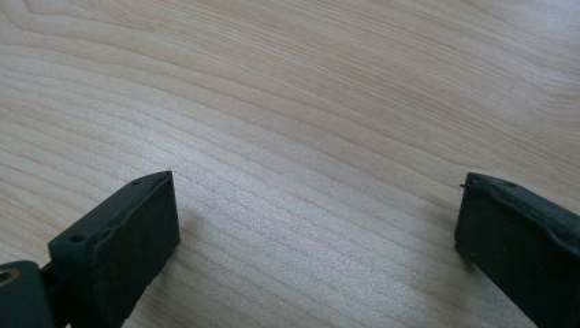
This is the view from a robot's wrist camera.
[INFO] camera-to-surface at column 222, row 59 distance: 13.5 centimeters
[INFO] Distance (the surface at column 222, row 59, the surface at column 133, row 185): 8.0 centimeters
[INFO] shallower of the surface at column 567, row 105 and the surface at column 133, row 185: the surface at column 133, row 185
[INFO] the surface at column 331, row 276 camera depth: 9.6 centimeters
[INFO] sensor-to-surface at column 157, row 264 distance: 7.6 centimeters
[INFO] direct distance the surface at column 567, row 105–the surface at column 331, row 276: 12.3 centimeters
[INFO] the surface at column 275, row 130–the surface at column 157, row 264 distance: 6.5 centimeters
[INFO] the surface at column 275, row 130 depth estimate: 11.9 centimeters
